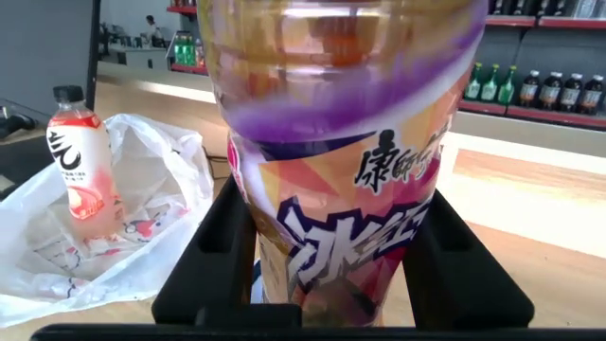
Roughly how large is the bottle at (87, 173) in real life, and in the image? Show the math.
Physical span ≈ 20.5 cm
Endpoints: (63, 86), (105, 235)
Apparent span = √((105 − 63)² + (235 − 86)²) = 155 px
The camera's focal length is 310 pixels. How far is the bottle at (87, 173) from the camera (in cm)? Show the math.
Distance from the camera = focal length × physical span ÷ apparent span = 310 × 20.5 ÷ 155 = 41.0 cm
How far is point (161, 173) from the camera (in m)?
0.521
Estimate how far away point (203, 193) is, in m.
0.447
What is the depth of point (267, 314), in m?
0.063
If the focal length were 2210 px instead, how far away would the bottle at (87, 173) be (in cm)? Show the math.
Distance from the camera = focal length × physical span ÷ apparent span = 2210 × 20.5 ÷ 155 = 292.3 cm
